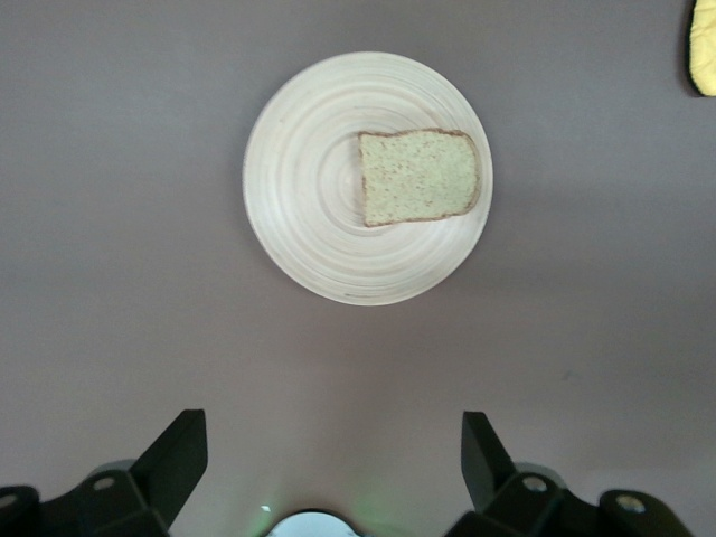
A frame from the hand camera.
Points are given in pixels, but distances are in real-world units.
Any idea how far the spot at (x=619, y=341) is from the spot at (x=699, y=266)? 6.0 in
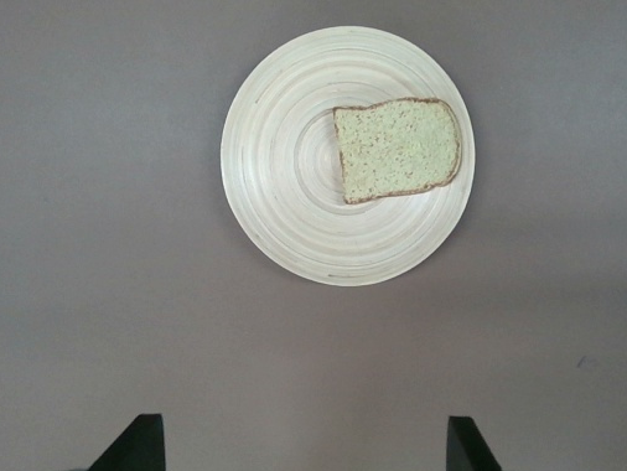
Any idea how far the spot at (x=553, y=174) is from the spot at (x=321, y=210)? 11.7 in
